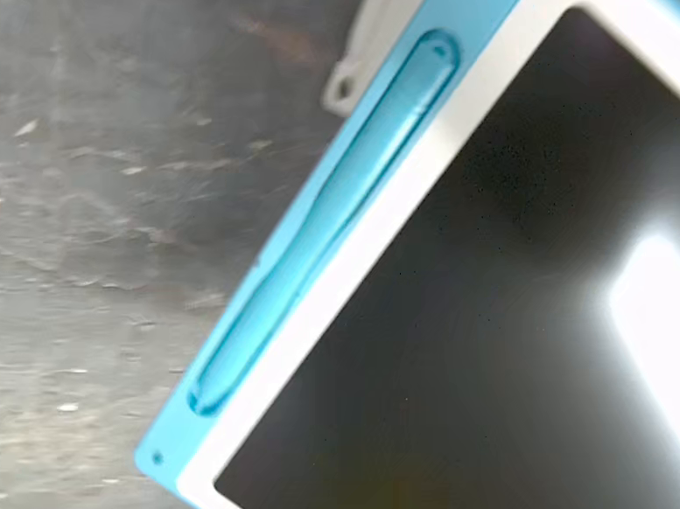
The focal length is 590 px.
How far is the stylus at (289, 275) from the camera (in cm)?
12.7
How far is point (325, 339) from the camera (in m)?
0.131
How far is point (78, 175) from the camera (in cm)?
18.4
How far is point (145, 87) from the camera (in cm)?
19.0
